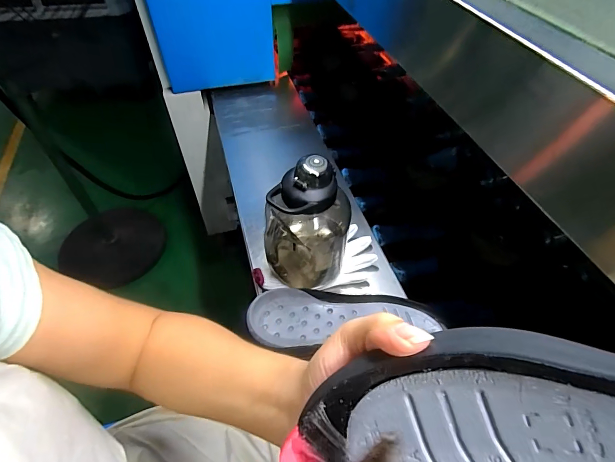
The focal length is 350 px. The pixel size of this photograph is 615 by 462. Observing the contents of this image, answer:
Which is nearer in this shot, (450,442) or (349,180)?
(450,442)

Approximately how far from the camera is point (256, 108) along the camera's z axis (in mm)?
938

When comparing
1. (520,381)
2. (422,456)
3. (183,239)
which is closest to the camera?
(520,381)

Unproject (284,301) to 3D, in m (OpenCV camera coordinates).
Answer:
(-0.037, 0.109, 0.551)

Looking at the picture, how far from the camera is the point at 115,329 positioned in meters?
0.259

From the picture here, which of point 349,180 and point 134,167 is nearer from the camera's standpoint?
point 349,180

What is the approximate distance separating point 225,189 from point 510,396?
1.174m

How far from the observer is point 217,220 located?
1.342 m

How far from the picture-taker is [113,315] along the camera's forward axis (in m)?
0.265

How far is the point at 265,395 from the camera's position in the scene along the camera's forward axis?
0.751ft

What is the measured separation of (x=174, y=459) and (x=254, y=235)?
0.384 metres

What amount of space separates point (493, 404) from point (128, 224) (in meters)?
1.484

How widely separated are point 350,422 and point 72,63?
1.990 m

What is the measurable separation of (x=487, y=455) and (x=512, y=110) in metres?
0.271

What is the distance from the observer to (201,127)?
1044 mm

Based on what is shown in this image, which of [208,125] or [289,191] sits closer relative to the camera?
[289,191]

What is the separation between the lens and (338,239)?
59.7cm

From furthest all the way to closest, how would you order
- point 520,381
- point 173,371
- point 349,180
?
point 349,180, point 173,371, point 520,381

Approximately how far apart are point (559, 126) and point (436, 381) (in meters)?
0.256

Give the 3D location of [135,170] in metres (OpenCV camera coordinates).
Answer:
(-0.802, -0.283, 1.644)

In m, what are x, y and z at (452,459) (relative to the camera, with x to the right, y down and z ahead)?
(0.065, 0.102, 0.162)

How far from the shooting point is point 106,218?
1.372 metres

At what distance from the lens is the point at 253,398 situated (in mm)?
233
